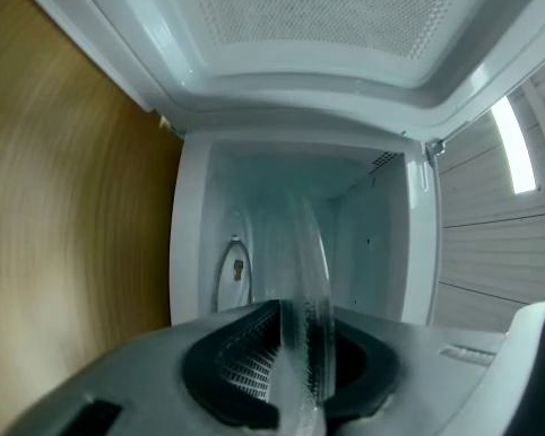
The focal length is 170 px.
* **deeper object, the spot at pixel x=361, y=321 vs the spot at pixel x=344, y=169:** The spot at pixel x=344, y=169.
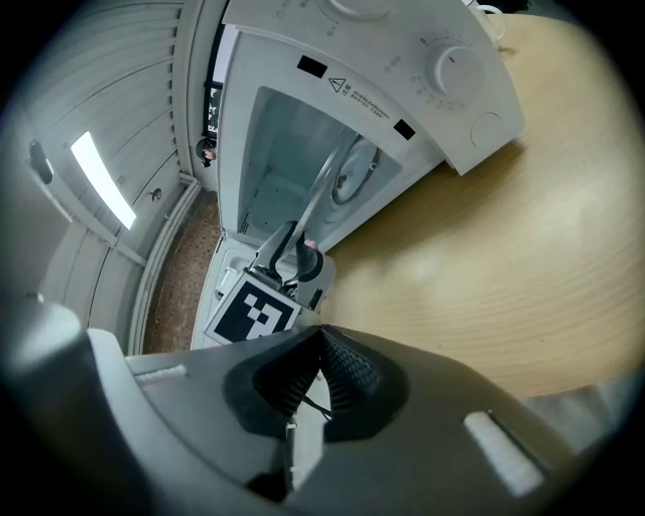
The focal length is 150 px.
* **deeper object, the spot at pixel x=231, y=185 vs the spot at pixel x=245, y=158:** The spot at pixel x=231, y=185.
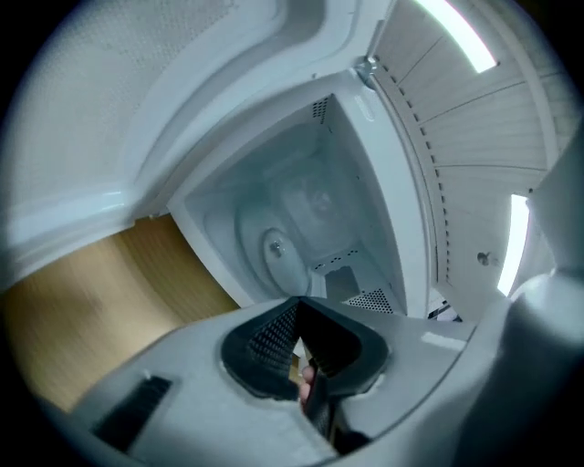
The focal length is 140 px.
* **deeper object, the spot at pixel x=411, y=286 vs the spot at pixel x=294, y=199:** The spot at pixel x=294, y=199.
